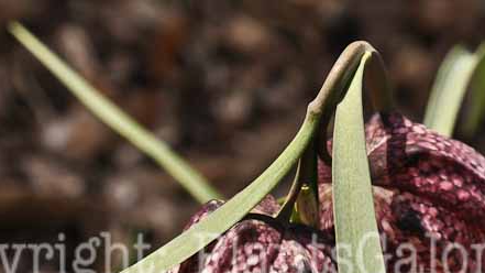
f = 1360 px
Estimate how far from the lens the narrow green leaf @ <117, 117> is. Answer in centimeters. 31.2 cm
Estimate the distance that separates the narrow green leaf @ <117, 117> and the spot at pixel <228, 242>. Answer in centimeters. 9.0 cm
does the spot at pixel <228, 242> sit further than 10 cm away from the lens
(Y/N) Y
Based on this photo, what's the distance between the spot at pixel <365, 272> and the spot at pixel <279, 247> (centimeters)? 1.9 cm
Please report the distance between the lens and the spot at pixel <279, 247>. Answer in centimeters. 23.2 cm
